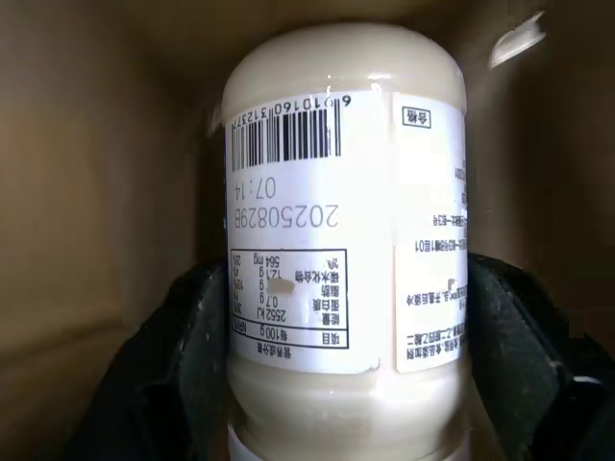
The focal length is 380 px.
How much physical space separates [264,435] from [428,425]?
3.4cm

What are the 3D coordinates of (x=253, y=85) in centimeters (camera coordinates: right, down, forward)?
(-1.0, -3.0, 7.9)

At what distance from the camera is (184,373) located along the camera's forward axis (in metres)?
0.063

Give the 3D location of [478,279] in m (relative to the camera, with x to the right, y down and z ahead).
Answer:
(0.039, 0.011, 0.084)

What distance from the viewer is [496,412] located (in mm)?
76

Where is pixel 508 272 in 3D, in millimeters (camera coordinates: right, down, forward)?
(44, 9, 80)

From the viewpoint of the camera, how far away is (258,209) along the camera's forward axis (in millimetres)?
77

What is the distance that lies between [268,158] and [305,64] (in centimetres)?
2.0

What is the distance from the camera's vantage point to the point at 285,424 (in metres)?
0.074

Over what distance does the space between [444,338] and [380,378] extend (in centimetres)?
1.6

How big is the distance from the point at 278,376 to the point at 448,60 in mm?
77

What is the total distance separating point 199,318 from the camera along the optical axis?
7.2cm

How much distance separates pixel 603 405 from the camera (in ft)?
0.188

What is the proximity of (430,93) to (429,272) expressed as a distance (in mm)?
36

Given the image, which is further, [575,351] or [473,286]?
[473,286]

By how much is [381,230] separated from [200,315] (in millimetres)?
38

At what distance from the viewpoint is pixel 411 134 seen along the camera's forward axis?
0.243 ft

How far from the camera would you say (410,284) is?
0.238 ft

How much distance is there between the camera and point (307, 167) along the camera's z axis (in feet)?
0.238

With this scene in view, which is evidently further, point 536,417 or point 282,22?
point 282,22
